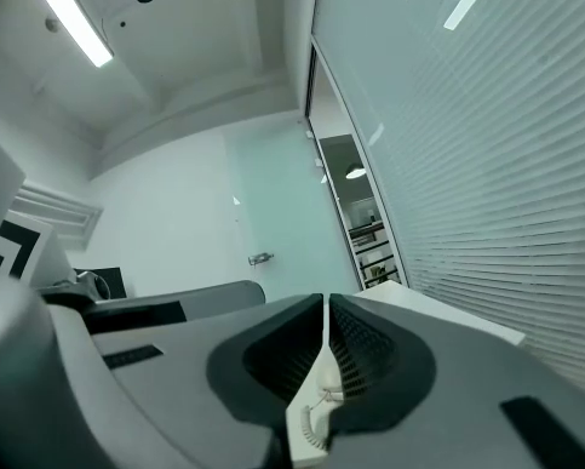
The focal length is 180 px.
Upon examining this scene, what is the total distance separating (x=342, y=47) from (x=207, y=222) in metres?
1.76

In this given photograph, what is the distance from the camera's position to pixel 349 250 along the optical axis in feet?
5.52

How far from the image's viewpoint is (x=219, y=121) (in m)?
2.01

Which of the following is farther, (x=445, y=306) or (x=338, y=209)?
(x=338, y=209)

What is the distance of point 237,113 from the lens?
6.585 feet

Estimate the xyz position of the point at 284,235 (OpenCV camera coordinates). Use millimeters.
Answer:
(-79, 12, 1714)

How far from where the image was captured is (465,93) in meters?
0.22

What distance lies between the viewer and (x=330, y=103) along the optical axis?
1996 millimetres

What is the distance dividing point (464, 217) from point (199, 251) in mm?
1973

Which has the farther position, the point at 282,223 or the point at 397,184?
the point at 282,223

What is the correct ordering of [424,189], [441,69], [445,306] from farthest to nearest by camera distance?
[424,189]
[445,306]
[441,69]

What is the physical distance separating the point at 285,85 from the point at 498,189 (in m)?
2.65

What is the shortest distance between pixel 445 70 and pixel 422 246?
1.964 feet

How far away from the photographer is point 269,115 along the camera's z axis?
1.80 m

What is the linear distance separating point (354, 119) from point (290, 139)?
111.4 centimetres

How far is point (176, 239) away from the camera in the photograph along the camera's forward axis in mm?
1790

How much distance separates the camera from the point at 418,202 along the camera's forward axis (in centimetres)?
54.4

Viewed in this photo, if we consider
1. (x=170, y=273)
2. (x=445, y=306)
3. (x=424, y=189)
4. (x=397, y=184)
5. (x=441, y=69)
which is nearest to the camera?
(x=441, y=69)

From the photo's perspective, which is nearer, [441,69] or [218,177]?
[441,69]

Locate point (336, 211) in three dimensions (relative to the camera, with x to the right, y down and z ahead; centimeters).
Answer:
(41.5, -21.8, 170.6)

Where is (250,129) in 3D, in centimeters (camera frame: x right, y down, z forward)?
(-49.8, -111.6, 179.6)

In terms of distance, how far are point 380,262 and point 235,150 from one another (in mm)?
2191

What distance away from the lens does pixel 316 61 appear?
1039 millimetres
